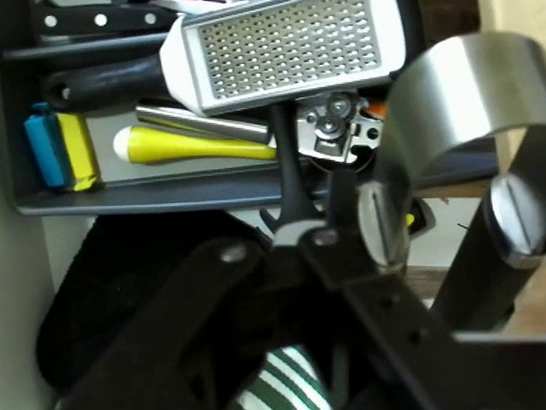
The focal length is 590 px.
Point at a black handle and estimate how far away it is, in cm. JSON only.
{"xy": [117, 84], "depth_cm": 39.9}
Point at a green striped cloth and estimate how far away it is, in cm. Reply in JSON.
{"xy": [281, 402], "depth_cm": 41.8}
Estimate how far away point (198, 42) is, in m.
0.39
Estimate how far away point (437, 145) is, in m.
0.12
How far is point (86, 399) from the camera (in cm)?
8.0
